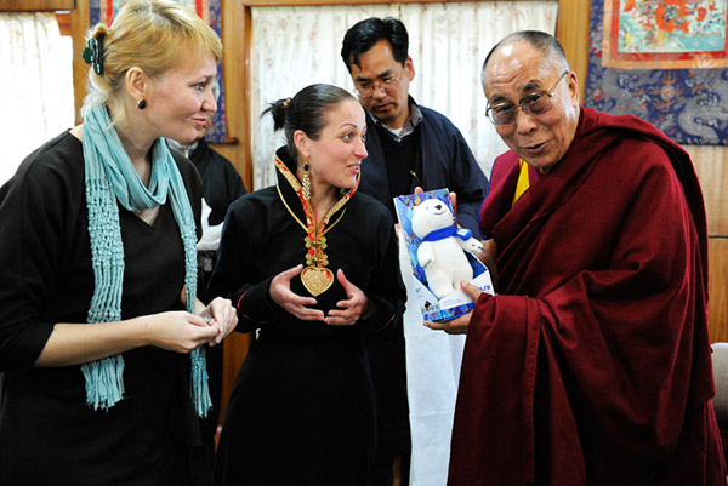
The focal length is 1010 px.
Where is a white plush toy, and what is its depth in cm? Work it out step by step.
Position in the image: (443, 246)
Edges: (430, 199), (454, 290)
Size in the image = √((454 - 430)² + (290 - 199)²) = 94 px
True size ≈ 20.6 cm
Depth = focal length · true size / size in the image = 1010 · 20.6 / 94 = 221.3 cm
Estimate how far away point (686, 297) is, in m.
2.07
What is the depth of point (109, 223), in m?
1.97
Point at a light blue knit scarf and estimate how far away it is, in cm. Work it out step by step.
Position in the image: (111, 246)
Edges: (103, 106), (120, 399)
Size in the image = √((120 - 103)² + (399 - 106)²) = 293 px
True size ≈ 57.5 cm
Depth = focal length · true size / size in the image = 1010 · 57.5 / 293 = 198.2 cm
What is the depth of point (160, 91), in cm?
201.3
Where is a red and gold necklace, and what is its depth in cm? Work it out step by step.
Position in the image: (313, 234)
Edges: (278, 158), (323, 292)
Size in the image = √((323 - 278)² + (292 - 158)²) = 141 px
True size ≈ 35.0 cm
Depth = focal length · true size / size in the image = 1010 · 35.0 / 141 = 250.7 cm
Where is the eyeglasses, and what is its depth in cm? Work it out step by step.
Position in the image: (524, 103)
Edges: (490, 120), (568, 73)
Size in the image = √((568 - 490)² + (120 - 73)²) = 91 px
True size ≈ 19.7 cm
Depth = focal length · true size / size in the image = 1010 · 19.7 / 91 = 218.6 cm
